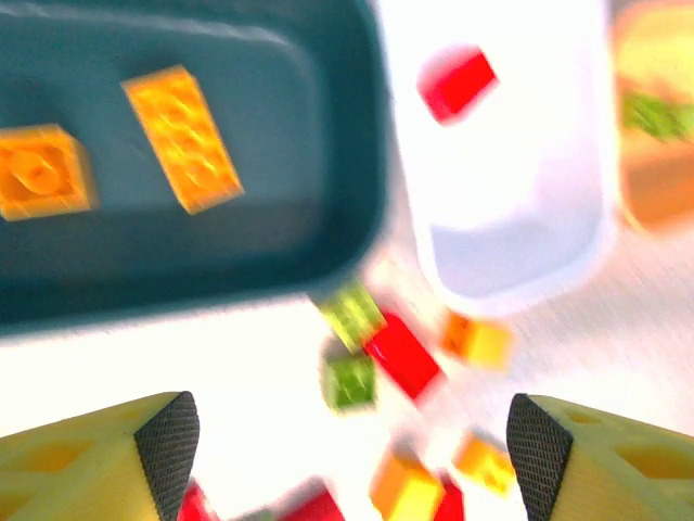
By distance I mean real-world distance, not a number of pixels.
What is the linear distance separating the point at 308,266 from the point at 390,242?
7.8 cm

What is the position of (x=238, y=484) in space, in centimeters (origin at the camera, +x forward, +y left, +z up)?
(27.3, 7.1, -14.6)

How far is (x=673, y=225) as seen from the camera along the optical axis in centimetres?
32.3

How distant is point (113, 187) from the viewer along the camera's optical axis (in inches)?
8.83

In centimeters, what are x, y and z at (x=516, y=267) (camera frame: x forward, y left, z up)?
(30.1, -12.1, -0.5)

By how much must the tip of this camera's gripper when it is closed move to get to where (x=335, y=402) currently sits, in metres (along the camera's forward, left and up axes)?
(0.177, 0.009, -0.057)

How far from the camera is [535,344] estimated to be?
0.367 meters

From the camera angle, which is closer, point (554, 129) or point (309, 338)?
point (309, 338)

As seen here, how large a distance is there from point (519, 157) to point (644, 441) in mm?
299

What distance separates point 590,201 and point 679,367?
0.296 m

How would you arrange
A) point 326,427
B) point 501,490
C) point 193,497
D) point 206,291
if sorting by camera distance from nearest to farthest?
point 206,291, point 193,497, point 326,427, point 501,490

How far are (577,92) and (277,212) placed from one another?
22.4 cm

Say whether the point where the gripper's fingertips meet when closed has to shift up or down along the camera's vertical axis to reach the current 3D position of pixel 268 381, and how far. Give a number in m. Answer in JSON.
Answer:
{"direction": "down", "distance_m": 0.045}

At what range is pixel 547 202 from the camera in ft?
1.080

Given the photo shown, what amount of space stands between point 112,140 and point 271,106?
9.0 centimetres

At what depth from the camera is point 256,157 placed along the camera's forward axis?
0.252 meters

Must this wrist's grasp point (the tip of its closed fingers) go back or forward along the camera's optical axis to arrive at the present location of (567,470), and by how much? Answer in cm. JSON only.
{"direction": "back", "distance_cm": 2.4}

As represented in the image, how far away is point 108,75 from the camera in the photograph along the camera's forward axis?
0.218 meters

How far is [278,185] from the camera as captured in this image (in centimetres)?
25.9

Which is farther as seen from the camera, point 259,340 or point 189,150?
point 259,340

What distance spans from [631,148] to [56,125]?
0.445 m

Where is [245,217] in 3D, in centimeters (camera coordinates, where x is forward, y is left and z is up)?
(25.3, 6.1, 2.5)

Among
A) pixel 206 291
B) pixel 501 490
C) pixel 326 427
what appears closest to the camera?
pixel 206 291

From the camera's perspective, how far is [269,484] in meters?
0.282

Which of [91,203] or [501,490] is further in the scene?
[501,490]

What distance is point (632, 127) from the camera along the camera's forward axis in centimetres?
36.6

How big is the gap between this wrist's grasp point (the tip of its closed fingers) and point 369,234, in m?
0.140
